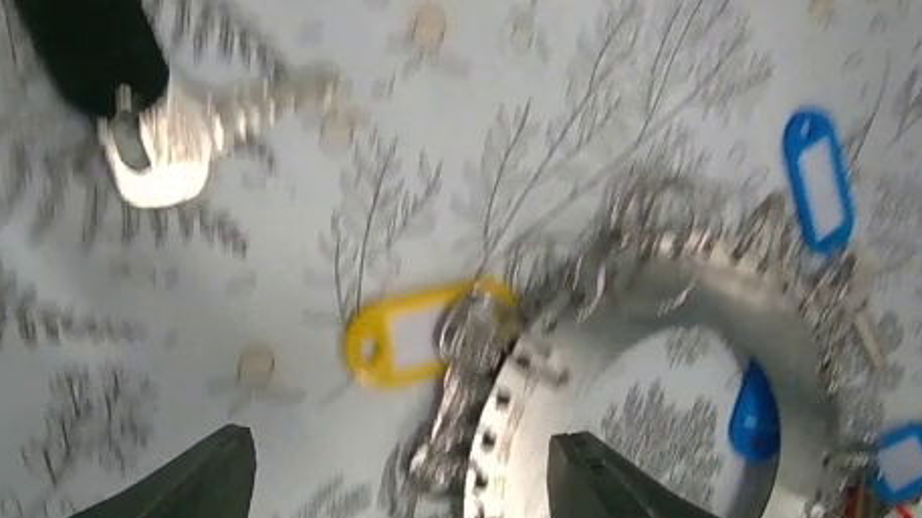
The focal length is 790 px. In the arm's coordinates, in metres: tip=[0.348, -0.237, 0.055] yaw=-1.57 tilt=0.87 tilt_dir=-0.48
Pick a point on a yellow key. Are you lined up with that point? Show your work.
Yellow key: pixel (374, 357)
Spot straight below the gripper: (313, 406)
Error right in the image: about 0.015 m
Error up in the image: about 0.011 m
Image right, in the arm's axes = (cos(yaw), sin(yaw)) = (cos(-1.57), sin(-1.57)) = (0.001, -1.000)
Image up, in the arm's axes = (-sin(yaw), cos(yaw)) = (1.000, 0.001)
Move = error right * image right + error up * image up = 0.015 * (0.001, -1.000) + 0.011 * (1.000, 0.001) = (0.011, -0.015) m
New position = tip + move = (0.348, -0.237) + (0.011, -0.015) = (0.359, -0.252) m
Distance to move = sqrt(0.011^2 + (-0.015)^2) = 0.019 m
Lined up (within 0.02 m)? 0.019 < 0.02, so yes
